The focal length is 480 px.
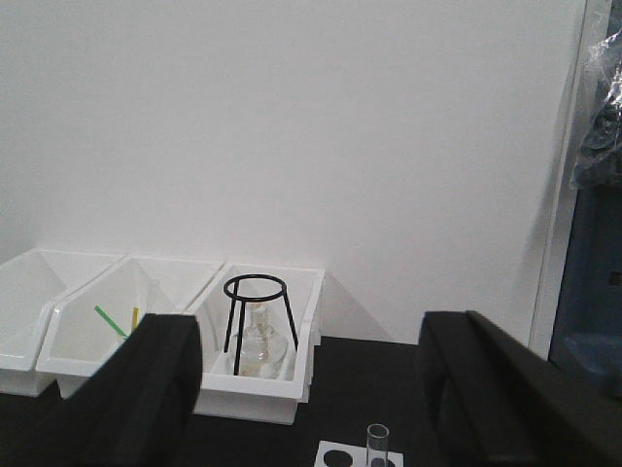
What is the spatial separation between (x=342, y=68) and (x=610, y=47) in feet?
1.069

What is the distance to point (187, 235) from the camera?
0.752 meters

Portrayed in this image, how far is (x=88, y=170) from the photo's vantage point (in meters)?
0.742

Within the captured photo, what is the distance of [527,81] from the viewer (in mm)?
638

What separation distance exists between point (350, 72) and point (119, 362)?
62.2 cm

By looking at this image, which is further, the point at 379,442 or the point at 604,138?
the point at 604,138

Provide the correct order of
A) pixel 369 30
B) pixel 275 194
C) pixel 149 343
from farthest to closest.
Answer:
pixel 275 194 → pixel 369 30 → pixel 149 343

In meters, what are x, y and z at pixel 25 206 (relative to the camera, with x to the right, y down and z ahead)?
(-0.451, -0.019, 0.770)

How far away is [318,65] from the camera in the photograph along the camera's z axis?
2.173 feet

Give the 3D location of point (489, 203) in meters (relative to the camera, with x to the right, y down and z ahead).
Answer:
(0.255, -0.021, 0.684)

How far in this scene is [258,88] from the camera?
0.680m

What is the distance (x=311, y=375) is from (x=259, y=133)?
34.2 cm

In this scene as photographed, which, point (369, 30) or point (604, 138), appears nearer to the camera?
point (604, 138)

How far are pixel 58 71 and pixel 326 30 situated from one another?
0.393 m

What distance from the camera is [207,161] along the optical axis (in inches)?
28.20

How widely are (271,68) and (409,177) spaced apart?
0.813ft

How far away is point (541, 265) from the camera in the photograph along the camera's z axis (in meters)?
0.696

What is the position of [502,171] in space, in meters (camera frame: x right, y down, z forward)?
(0.269, -0.065, 0.671)

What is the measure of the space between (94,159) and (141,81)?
142 mm

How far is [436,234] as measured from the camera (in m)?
0.705

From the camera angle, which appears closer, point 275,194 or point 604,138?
point 604,138

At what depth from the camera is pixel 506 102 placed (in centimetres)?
64.8

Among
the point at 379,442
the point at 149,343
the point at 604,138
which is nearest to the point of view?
the point at 149,343
